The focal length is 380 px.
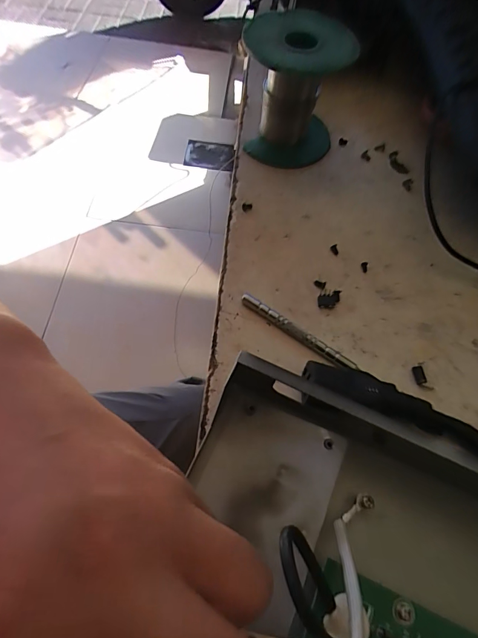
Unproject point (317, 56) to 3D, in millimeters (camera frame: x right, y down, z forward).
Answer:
(45, -151, 219)

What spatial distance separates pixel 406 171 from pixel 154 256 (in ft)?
3.079

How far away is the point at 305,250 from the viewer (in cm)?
23.3

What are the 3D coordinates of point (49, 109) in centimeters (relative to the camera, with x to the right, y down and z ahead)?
(-61.0, -67.1, 121.8)

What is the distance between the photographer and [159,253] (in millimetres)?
1136

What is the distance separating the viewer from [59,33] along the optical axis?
1329 millimetres

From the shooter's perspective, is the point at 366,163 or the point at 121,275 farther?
the point at 121,275

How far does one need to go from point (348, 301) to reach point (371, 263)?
0.106 feet

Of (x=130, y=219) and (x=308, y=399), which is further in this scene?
(x=130, y=219)

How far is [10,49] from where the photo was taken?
1210 mm

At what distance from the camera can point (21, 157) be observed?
3.737 feet

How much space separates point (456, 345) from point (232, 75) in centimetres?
137.6

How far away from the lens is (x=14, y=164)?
1.162 m

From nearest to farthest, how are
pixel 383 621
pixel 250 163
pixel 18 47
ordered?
pixel 383 621 < pixel 250 163 < pixel 18 47

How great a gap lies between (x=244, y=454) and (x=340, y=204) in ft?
0.562

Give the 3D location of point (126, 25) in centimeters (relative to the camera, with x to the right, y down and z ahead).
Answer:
(-42.7, -111.6, 144.4)

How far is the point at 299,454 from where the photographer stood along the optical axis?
17.4 cm

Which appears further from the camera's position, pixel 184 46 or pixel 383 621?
pixel 184 46

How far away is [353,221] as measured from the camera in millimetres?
245

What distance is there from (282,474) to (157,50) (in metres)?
1.711

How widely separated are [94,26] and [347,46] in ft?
5.170

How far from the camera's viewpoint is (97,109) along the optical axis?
1.208 m

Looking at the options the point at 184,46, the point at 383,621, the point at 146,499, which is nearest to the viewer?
the point at 146,499
